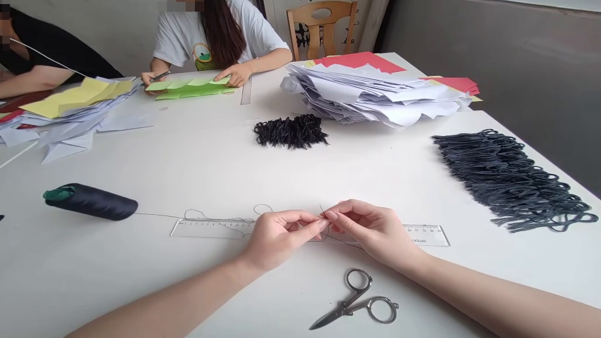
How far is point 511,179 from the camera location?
320 millimetres

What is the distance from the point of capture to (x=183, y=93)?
709 millimetres

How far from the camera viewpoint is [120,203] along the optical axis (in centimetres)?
30.6

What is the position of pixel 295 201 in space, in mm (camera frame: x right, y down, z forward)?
(-10, 76, 325)

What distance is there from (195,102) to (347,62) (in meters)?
0.610

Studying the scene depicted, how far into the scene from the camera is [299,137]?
41.0cm

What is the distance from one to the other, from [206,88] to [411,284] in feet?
3.038

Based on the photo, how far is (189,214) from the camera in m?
0.318

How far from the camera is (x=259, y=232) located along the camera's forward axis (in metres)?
0.224

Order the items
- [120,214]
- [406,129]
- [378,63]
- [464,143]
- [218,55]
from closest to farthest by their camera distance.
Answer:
[120,214] < [464,143] < [406,129] < [378,63] < [218,55]

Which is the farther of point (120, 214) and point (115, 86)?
point (115, 86)

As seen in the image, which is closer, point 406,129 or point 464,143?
point 464,143

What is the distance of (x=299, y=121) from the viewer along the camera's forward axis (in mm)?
435

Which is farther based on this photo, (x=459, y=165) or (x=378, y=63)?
(x=378, y=63)

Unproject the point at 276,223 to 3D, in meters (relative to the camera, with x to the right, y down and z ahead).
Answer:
(-0.030, 0.091, 0.228)

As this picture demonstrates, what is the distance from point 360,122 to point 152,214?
50.7cm

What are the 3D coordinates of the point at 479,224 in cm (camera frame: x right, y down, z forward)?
(26.2, 10.8, 28.2)

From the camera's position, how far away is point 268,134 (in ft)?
1.433

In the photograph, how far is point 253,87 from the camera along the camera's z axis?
691 mm

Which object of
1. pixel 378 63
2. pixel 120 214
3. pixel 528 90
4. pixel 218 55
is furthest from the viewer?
pixel 528 90

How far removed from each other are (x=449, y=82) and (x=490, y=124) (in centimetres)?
28.3

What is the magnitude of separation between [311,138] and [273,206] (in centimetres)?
20.6

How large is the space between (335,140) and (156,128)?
1.757ft
